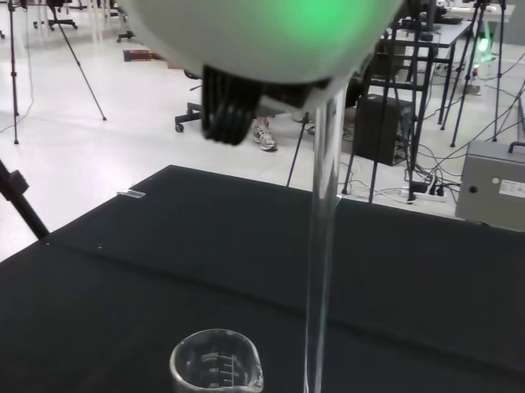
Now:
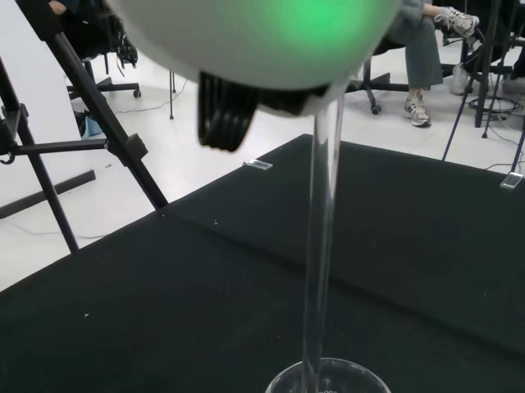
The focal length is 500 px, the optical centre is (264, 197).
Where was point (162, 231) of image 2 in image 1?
[50, 258]
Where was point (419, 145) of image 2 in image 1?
[268, 168]
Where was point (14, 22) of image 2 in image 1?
out of view
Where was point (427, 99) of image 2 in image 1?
[273, 126]
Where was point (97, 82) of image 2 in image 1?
out of view
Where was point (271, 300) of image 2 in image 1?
[158, 306]
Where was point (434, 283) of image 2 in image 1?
[282, 281]
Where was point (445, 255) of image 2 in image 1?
[289, 259]
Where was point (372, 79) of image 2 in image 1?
hidden
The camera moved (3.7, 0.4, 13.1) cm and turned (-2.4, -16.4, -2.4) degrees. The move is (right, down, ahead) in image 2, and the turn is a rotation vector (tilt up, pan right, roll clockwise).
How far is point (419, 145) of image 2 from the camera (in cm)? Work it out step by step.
In image 1: (268, 168)
Lens distortion: small
Corrected for the turn = (268, 168) rotated by (2.4, 16.4, 2.4) degrees = (418, 148)
Parallax in y = 148 - 145 = 3 px, too small to triangulate
Depth: about 271.3 cm
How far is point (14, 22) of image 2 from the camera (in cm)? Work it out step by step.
In image 1: out of view, so can't triangulate
Depth: about 212.8 cm
